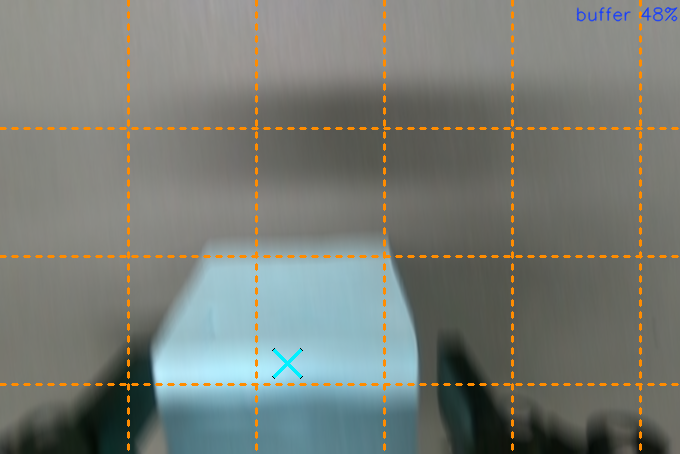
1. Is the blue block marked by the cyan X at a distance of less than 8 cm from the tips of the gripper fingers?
Yes
